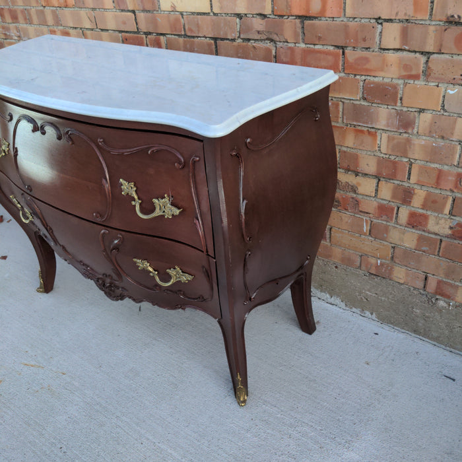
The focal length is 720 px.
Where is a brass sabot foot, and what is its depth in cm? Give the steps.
Location: (241, 392)
Edge pixels: (238, 373), (242, 405)
Size in pixels = sqrt((242 - 238)^2 + (405 - 373)^2) = 32 px
True size ≈ 9.5 cm
Distance = focal length * true size / size in pixels = 720 * 9.5 / 32 = 213.8 cm
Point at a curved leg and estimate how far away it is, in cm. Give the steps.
Location: (236, 356)
Edge pixels: (230, 319), (243, 405)
Size in pixels = sqrt((243 - 230)^2 + (405 - 319)^2) = 87 px
True size ≈ 24.8 cm
Distance = focal length * true size / size in pixels = 720 * 24.8 / 87 = 205.2 cm
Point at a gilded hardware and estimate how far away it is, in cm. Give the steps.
Location: (158, 202)
Edge pixels: (121, 187), (177, 214)
Size in pixels = sqrt((177 - 121)^2 + (214 - 187)^2) = 62 px
True size ≈ 15.8 cm
Distance = focal length * true size / size in pixels = 720 * 15.8 / 62 = 183.5 cm
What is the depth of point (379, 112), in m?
2.069
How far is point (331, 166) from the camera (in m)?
2.040
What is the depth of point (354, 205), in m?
2.276
